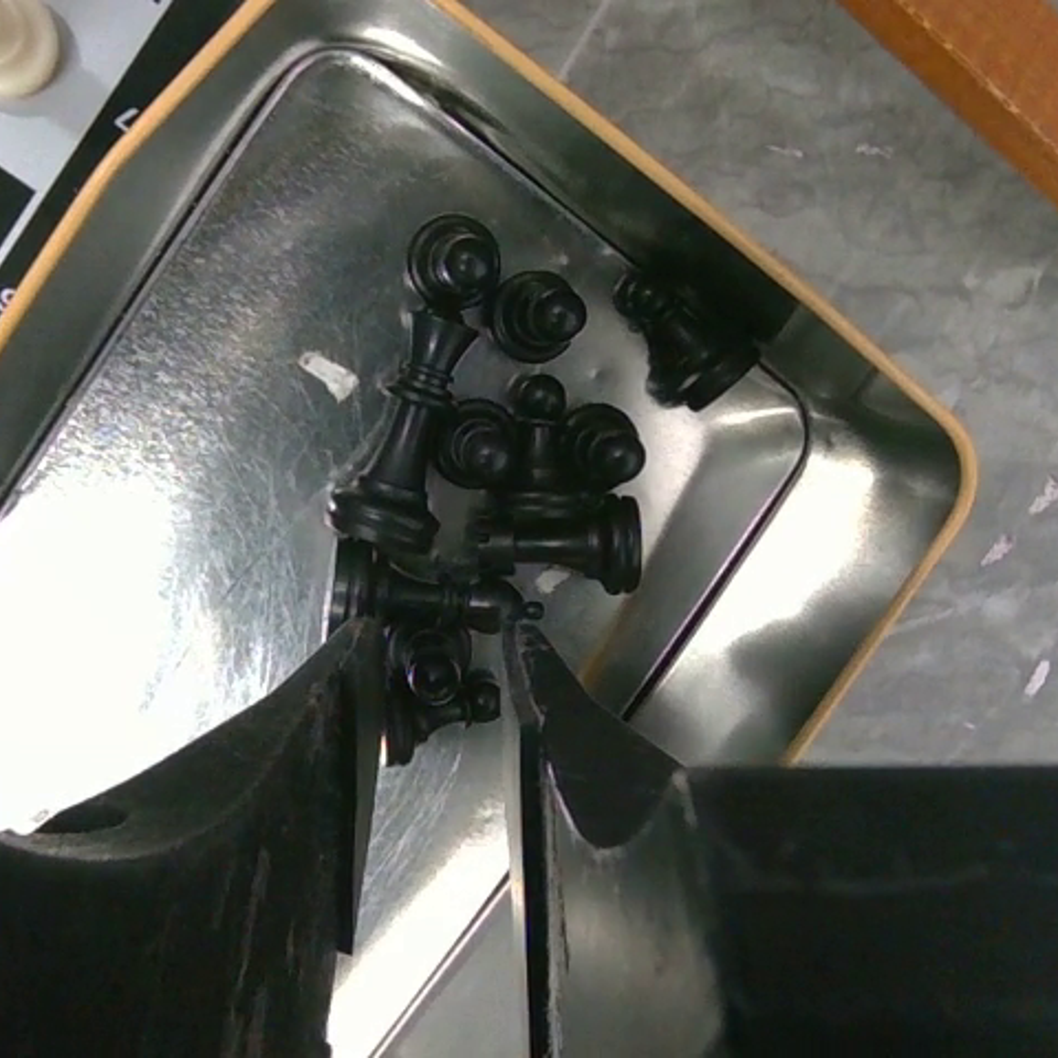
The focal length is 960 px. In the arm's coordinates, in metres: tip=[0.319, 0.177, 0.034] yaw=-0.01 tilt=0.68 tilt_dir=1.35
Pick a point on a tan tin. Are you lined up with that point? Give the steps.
Tan tin: at (144, 554)
Where the gripper would land if it went straight down: (430, 615)
Offset right in the image ≈ -0.048 m
Offset up in the image ≈ 0.011 m
Image right, in the arm's axes = (cos(yaw), sin(yaw)) = (cos(-0.01), sin(-0.01)) = (1.000, -0.010)
Image up, in the arm's axes = (-sin(yaw), cos(yaw)) = (0.010, 1.000)
Move = offset right × image right + offset up × image up = -0.048 × (1.000, -0.010) + 0.011 × (0.010, 1.000) = (-0.048, 0.011) m
Target = tip + move = (0.319, 0.177) + (-0.048, 0.011) = (0.271, 0.188) m
Length of the move = √((-0.048)² + 0.011²) = 0.049 m
Lined up (within 0.02 m)? 0.049 ≥ 0.02, so no
